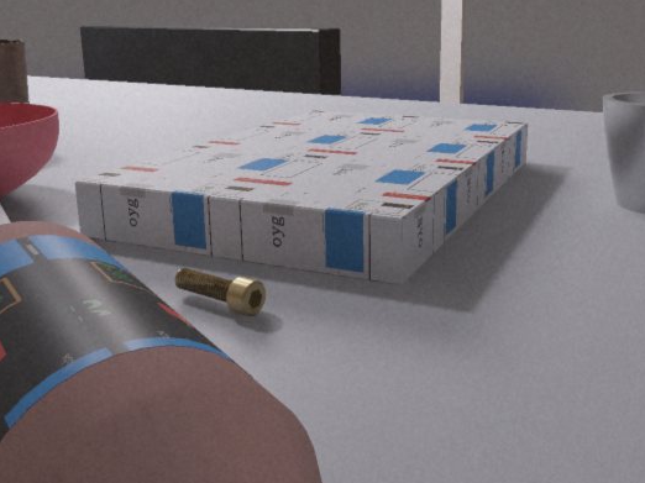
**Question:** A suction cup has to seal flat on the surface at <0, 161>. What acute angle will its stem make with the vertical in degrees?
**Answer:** 73°

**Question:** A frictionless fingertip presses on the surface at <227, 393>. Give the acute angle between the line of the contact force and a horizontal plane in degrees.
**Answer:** 59°

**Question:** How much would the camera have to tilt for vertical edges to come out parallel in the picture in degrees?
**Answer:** 18°

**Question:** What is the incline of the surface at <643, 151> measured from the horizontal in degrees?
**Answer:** 79°

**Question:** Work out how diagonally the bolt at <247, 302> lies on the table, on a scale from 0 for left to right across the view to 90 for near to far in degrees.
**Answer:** 37°

